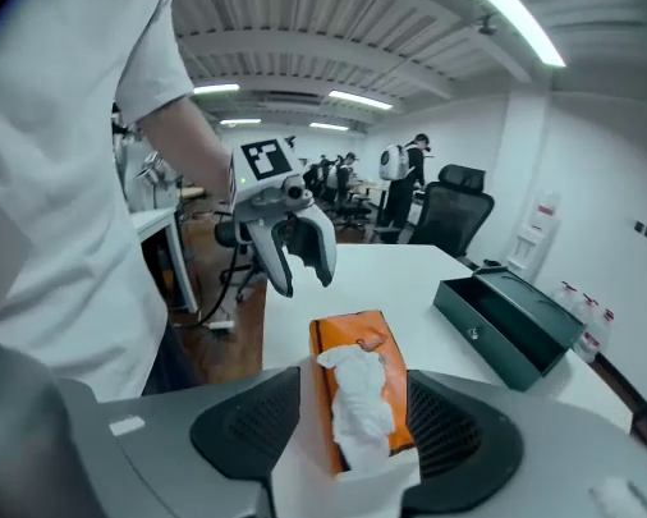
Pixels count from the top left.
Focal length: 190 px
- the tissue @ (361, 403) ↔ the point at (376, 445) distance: 30 mm.
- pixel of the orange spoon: No orange spoon in this image.
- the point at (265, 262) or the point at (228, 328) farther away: The point at (228, 328).
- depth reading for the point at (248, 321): 1300 mm.
